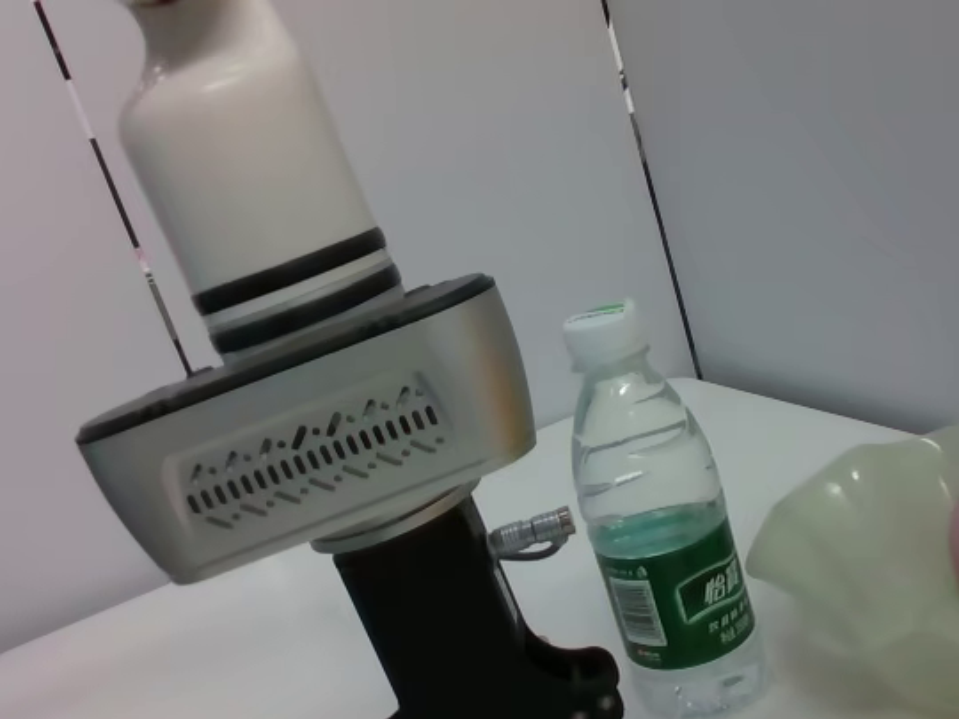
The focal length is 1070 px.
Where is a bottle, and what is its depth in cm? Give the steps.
Location: (649, 489)
Endpoints: (597, 309), (712, 714)
Size in pixels = √((712 - 597)² + (714 - 309)²) = 421 px
Actual size ≈ 17.8 cm
Depth = focal length · actual size / size in pixels = 1070 · 17.8 / 421 = 45.2 cm
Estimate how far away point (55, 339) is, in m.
0.774
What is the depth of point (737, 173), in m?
0.792
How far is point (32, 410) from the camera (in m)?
0.778
